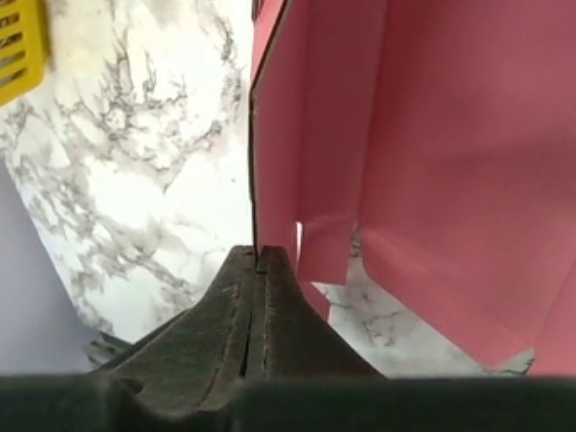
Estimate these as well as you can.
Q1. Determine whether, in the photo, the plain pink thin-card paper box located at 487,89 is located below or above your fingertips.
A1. above

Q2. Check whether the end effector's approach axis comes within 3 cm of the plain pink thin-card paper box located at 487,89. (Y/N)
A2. N

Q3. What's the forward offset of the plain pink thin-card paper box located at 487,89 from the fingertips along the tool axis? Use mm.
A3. 56 mm

